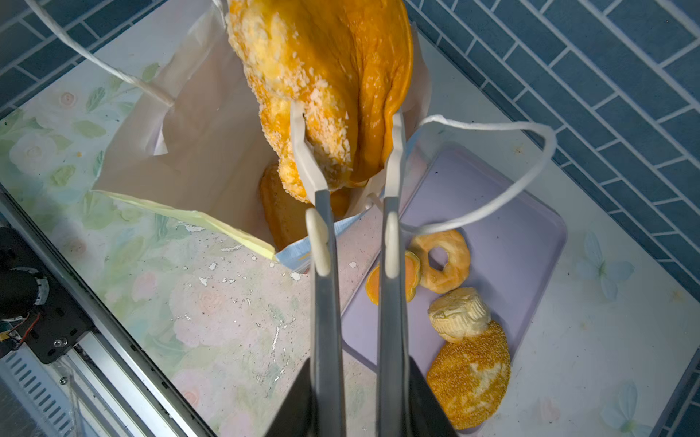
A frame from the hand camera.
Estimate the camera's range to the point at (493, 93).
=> about 48.3 cm
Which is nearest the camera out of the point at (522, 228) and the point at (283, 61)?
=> the point at (283, 61)
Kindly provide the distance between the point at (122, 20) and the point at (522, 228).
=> about 83.0 cm
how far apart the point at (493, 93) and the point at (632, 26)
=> about 19.6 cm
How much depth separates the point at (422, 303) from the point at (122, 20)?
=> about 6.3 cm
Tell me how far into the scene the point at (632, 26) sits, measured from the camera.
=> about 29.8 cm
